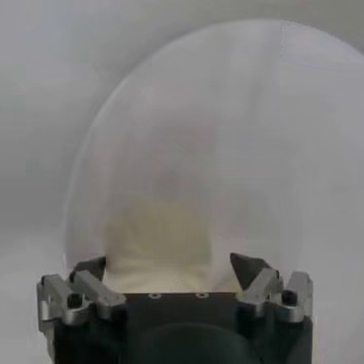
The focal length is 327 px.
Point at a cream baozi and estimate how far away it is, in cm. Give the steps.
Pixel: (158, 232)
Opposite edges: (105, 247), (211, 247)
Size in pixels = 211 - 105 = 106 px
Physical size ~ 8.3 cm
Depth = focal length * physical size / size in pixels = 327 * 8.3 / 106 = 25.6 cm
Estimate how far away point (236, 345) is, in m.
0.131
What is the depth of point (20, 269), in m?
0.237
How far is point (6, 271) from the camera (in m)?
0.235
